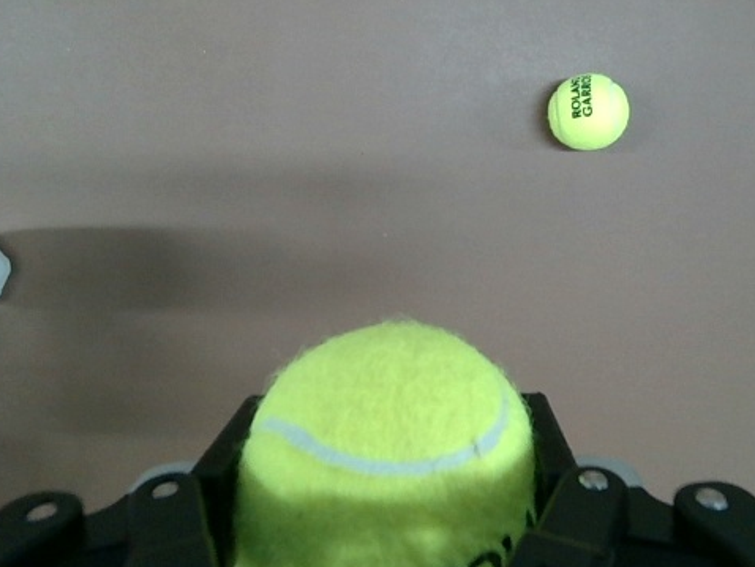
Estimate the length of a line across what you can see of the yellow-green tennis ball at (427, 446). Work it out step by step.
Real size ≈ 5.8 cm
Opposite edges: (244, 446), (533, 446)
Apparent size = 533 − 244 = 289 px
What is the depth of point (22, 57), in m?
0.55
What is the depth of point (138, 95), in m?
0.55
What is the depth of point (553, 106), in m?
0.53
